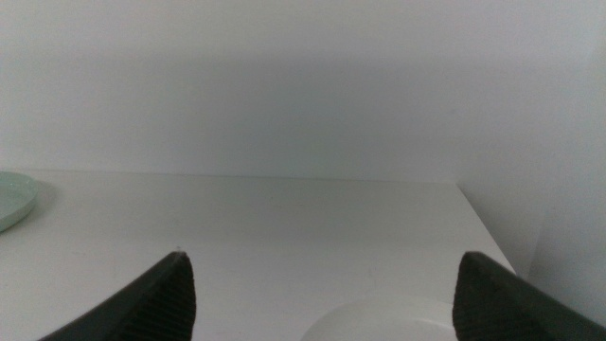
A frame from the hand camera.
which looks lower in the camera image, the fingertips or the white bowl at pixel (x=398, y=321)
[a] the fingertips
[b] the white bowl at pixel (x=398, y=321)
[b] the white bowl at pixel (x=398, y=321)
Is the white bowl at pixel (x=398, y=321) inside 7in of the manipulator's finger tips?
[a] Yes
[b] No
[b] No
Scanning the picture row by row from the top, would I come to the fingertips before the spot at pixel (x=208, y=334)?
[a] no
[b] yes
[b] yes
